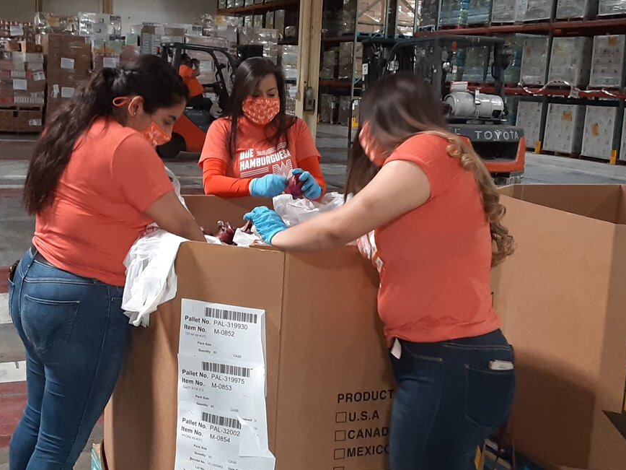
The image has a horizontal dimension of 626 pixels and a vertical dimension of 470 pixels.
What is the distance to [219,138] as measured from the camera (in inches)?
124

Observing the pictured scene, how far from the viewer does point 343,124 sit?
704 inches

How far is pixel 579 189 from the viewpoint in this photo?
2.84 metres

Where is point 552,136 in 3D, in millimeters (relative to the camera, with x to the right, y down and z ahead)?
(4103, -1691, 12513)

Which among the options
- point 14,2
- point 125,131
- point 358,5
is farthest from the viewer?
point 14,2

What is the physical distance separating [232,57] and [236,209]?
29.0ft

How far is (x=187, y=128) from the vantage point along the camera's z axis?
35.9ft

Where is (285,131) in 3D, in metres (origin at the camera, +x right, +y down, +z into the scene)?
(-0.12, -0.46, 3.20)

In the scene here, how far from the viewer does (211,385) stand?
183 cm

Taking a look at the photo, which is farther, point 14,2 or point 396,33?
point 14,2

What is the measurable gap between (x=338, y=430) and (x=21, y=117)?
40.3 feet

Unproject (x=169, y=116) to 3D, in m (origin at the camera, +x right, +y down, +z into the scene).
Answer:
(-0.40, -0.33, 2.02)

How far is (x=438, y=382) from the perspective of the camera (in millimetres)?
1617

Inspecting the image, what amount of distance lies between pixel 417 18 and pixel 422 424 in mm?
15808

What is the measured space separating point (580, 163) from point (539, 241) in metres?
9.89

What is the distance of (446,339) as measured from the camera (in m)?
1.62

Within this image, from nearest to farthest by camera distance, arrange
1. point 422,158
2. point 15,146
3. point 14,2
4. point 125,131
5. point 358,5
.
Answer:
point 422,158 < point 125,131 < point 15,146 < point 358,5 < point 14,2

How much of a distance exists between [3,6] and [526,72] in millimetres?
16450

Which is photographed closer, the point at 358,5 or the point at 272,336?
the point at 272,336

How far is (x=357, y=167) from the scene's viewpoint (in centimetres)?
185

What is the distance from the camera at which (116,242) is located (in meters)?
1.87

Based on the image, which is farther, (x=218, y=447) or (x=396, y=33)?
(x=396, y=33)

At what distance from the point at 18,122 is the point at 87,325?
39.3ft
